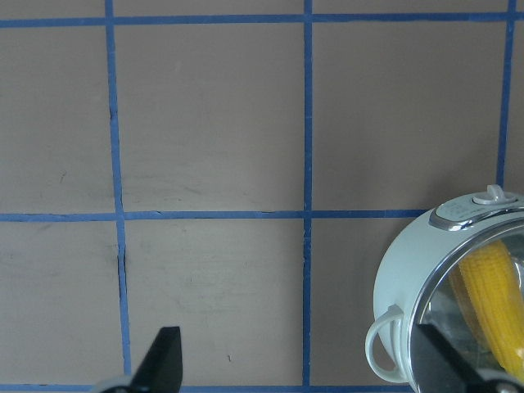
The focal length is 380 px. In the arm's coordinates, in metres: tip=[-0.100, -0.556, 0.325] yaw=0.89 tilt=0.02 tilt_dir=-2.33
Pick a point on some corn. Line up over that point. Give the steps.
Corn: pixel (488, 273)
Spot straight below the gripper: (279, 216)
Error right in the image ≈ 0.213 m
Error up in the image ≈ -0.047 m
Image right, in the arm's axes = (cos(yaw), sin(yaw)) = (cos(0.89), sin(0.89)) = (0.629, 0.777)
Image up, in the arm's axes = (-sin(yaw), cos(yaw)) = (-0.777, 0.629)
Move = error right × image right + error up × image up = 0.213 × (0.629, 0.777) + (-0.047) × (-0.777, 0.629) = (0.170, 0.136) m
Goal = tip + move = (-0.100, -0.556) + (0.170, 0.136) = (0.070, -0.420) m
Distance to move = √(0.170² + 0.136²) = 0.218 m
Lined up already (within 0.02 m)? 0.218 ≥ 0.02, so no
